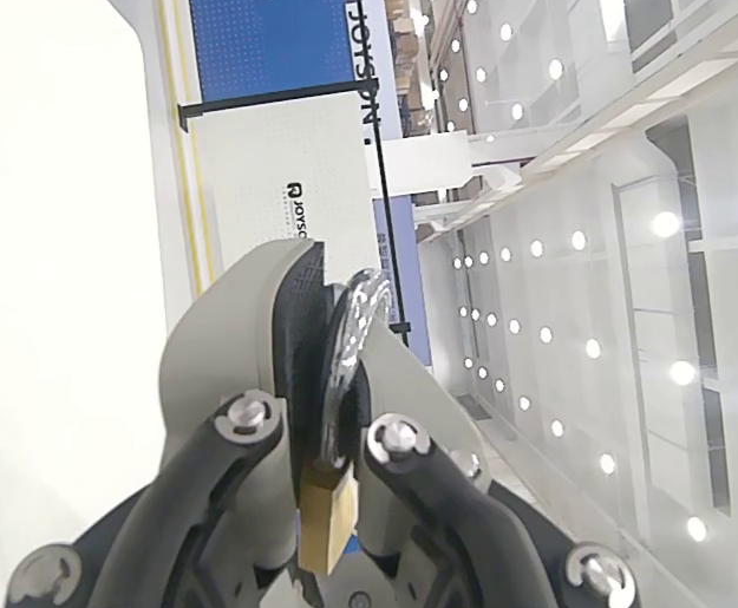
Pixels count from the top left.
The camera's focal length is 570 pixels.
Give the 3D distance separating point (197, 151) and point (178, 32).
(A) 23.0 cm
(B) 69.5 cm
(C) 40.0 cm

(B)

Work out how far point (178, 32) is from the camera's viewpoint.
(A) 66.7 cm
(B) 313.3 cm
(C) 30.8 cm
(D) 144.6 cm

(B)

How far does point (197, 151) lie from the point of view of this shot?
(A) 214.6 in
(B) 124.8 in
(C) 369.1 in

(B)

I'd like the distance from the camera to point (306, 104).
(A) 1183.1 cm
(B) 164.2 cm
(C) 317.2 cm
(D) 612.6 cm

(C)

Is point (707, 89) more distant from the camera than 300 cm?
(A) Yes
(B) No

(A)

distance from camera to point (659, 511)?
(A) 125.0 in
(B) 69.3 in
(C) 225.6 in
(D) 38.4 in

(C)

